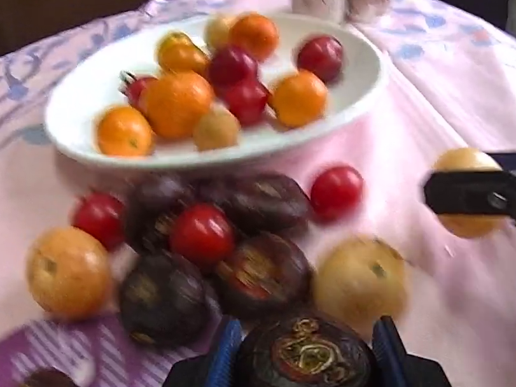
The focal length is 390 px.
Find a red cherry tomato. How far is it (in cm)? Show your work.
Position in the image: (337, 189)
Opposite edges: (327, 169), (346, 214)
Apparent size = √((346 - 327)² + (214 - 169)²) = 49 px
Real size ≈ 2.5 cm
Depth = focal length × real size / apparent size = 390 × 2.5 / 49 = 19.9 cm
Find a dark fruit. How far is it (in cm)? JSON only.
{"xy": [305, 375], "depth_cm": 9.7}
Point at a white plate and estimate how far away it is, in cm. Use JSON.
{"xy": [90, 88], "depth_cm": 27.6}
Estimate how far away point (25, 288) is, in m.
0.170
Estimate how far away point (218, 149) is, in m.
0.218
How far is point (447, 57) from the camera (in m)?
0.349
